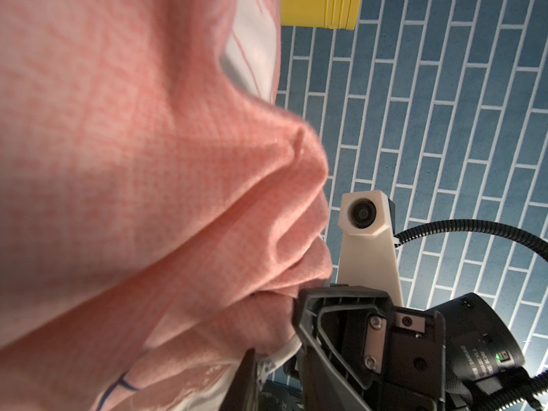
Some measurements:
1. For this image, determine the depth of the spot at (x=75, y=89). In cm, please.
4.4 cm.
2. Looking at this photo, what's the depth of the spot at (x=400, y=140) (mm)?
Approximately 473 mm.
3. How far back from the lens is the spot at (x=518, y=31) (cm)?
Depth: 40.8 cm.
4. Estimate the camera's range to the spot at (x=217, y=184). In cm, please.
Maybe 5.9 cm.
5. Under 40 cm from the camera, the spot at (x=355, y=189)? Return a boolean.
False
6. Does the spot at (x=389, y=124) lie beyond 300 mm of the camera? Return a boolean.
True
